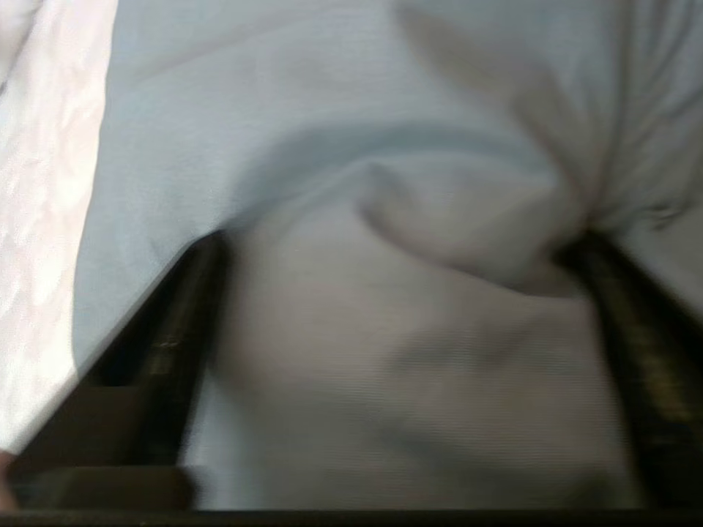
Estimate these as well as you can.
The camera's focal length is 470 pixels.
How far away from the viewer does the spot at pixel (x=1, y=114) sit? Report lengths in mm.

around 1251 mm

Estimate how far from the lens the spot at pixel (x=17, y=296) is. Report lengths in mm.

around 963 mm

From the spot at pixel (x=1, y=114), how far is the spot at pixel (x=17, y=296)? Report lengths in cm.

around 59.3 cm

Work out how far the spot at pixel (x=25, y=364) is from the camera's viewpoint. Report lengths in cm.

around 87.0 cm

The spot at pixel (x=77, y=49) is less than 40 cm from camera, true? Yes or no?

no

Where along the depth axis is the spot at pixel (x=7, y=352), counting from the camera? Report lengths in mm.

around 967 mm

